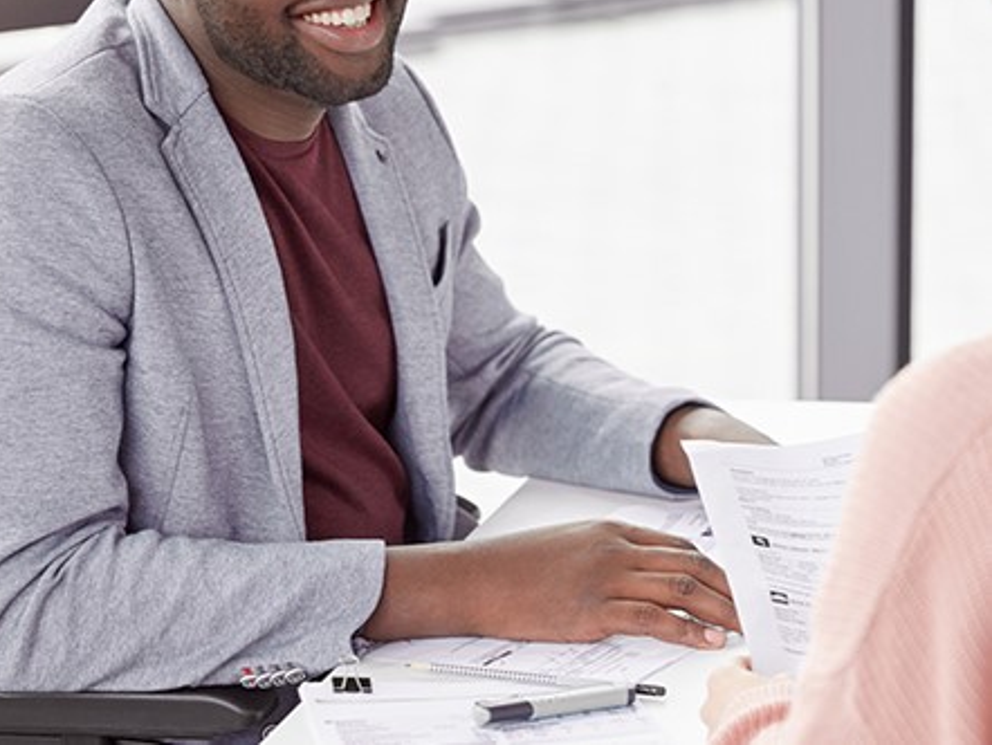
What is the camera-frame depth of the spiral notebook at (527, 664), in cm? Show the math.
Edges: (360, 660), (688, 656)
Physical size across the line of sight: about 23.8 cm
Size in pixels = sqrt((688 - 360)^2 + (660 - 656)^2) = 328 px
Focal length: about 3560 px
Depth = focal length * physical size / size in pixels = 3560 * 23.8 / 328 = 258.3 cm
